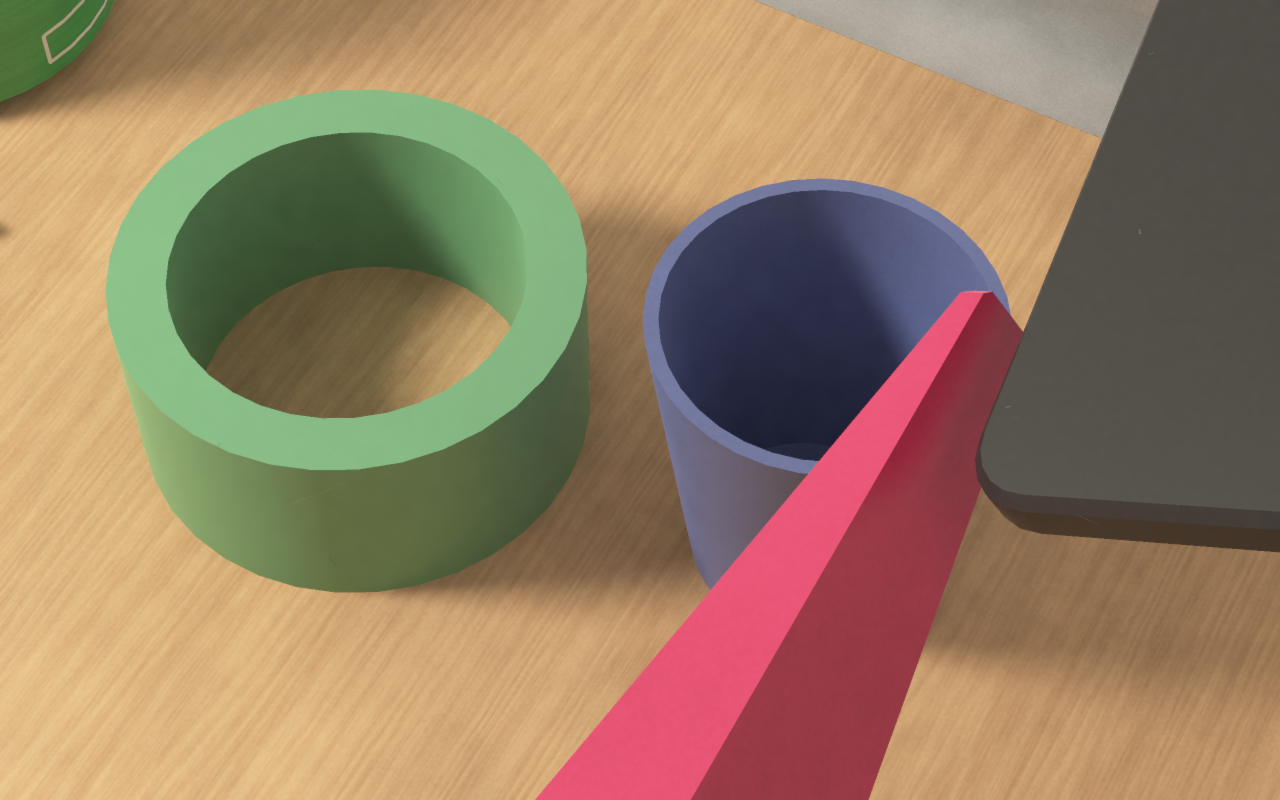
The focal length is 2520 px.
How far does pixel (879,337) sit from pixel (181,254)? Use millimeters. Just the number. 150
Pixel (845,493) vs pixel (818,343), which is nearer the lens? pixel (845,493)
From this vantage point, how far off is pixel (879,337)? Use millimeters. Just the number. 529
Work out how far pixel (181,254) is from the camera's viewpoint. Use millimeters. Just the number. 542
